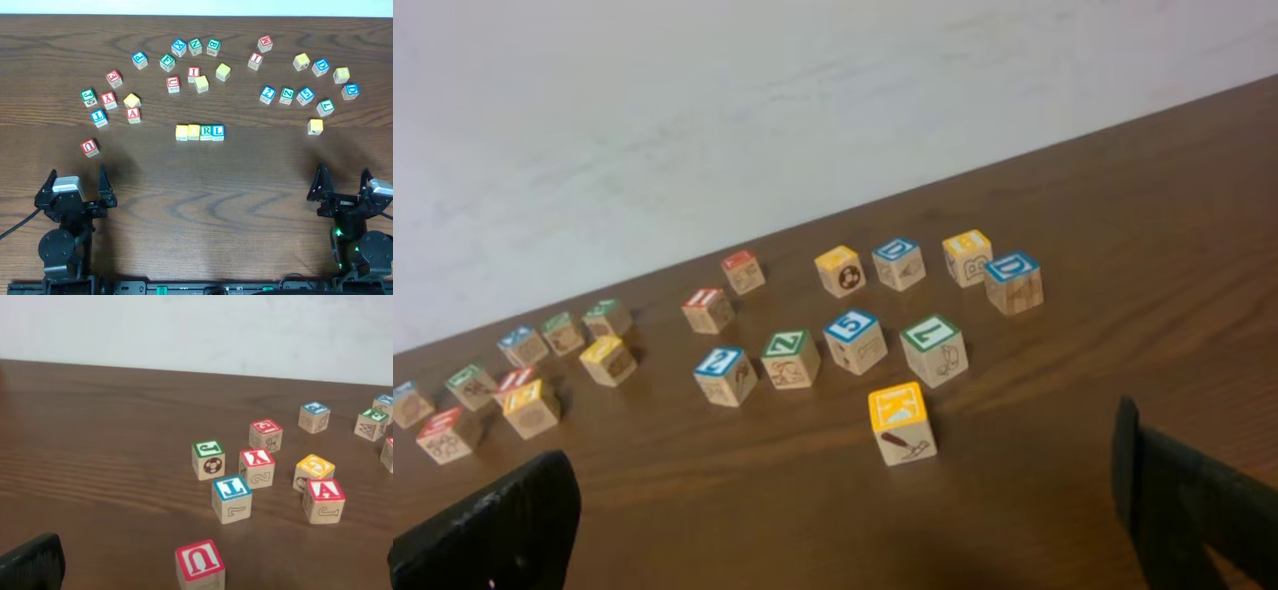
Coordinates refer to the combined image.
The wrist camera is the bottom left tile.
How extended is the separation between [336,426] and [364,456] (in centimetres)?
7.2

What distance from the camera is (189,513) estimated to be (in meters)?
0.332

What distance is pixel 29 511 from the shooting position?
342mm

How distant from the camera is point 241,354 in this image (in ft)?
1.937

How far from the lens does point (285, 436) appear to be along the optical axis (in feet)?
1.447

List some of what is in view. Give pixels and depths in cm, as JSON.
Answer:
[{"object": "plain white wall", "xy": [307, 297], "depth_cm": 51.9}]

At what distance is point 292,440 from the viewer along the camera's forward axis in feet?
1.415

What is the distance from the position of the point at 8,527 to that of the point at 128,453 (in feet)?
0.470

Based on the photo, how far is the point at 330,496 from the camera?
0.301 metres

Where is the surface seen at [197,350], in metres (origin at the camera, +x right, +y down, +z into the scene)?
(0.003, -0.164, 0.604)

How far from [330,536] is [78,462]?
11.20 inches

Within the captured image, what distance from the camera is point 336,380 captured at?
581mm

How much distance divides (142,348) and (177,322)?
85mm

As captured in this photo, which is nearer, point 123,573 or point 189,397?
point 123,573

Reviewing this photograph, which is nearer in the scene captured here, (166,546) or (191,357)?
(166,546)

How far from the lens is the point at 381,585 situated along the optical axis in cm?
25.9

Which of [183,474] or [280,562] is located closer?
[280,562]

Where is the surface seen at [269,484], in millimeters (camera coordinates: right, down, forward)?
(78, 44, 359)
